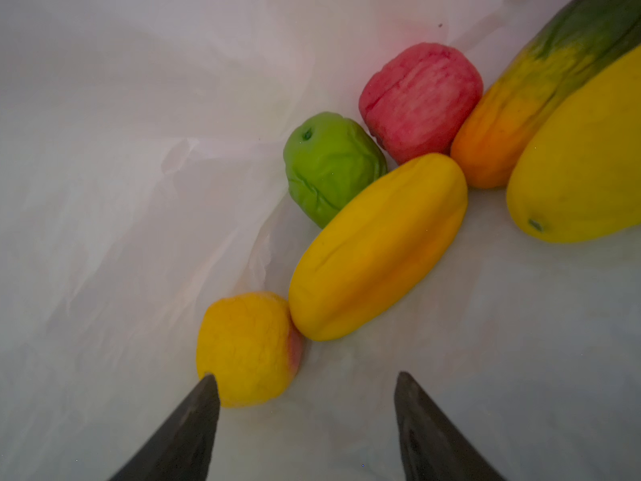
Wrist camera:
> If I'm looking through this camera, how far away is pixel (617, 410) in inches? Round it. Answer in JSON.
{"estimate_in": 4}
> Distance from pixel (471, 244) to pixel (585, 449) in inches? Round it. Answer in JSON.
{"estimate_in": 4}
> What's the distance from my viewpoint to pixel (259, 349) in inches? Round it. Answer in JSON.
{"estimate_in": 6}
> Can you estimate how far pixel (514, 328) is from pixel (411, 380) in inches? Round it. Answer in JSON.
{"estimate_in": 3}
